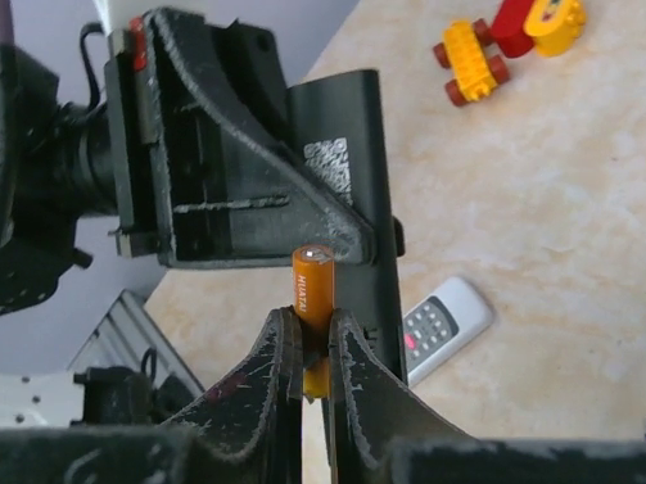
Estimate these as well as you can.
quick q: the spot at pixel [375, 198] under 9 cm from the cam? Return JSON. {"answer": false}
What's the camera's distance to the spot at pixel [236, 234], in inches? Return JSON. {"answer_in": 8.5}
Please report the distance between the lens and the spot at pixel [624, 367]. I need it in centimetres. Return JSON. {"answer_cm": 37.8}
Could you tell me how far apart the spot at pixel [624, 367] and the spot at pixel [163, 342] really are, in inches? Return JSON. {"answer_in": 20.5}
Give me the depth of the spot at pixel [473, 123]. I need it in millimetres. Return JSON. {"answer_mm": 559}
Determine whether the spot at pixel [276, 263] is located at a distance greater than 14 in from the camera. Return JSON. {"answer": false}
